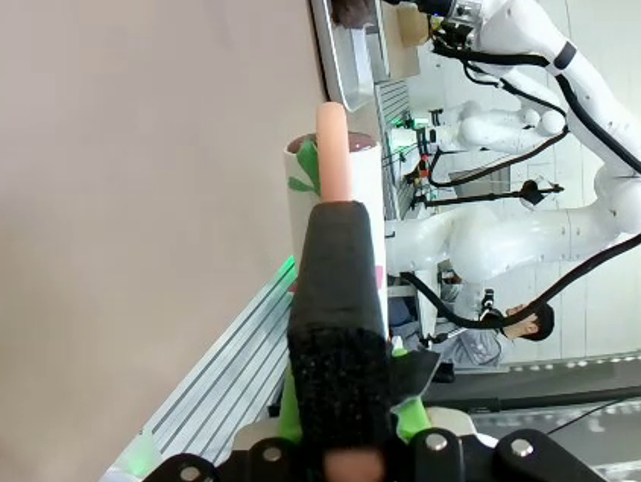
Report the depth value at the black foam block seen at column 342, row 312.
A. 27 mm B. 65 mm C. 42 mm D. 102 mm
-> D
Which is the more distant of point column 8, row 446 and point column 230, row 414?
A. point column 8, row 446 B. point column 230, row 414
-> B
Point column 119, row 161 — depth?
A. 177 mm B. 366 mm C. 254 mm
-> B
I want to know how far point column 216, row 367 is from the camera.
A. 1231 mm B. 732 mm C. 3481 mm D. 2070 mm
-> B
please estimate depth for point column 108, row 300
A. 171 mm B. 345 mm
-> B
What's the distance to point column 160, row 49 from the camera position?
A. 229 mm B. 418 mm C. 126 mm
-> B
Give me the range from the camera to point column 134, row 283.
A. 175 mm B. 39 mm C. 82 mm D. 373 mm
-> D
